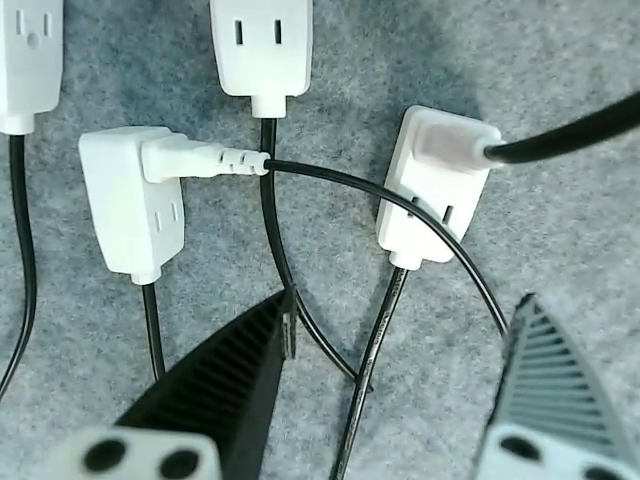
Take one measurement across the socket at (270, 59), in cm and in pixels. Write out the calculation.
Physical span ≈ 3.7 cm
Edges: (216, 59), (311, 59)
Span in the image = 311 − 216 = 95 px
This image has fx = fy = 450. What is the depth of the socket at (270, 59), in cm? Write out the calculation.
Distance from the camera = focal length × physical span / span in the image = 450 × 3.7 / 95 = 17.5 cm
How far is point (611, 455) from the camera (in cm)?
7.6
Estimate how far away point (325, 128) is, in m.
0.20
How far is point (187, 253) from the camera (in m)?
0.23
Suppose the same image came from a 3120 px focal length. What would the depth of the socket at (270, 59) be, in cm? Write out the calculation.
Distance from the camera = focal length × physical span / span in the image = 3120 × 3.7 / 95 = 121.5 cm
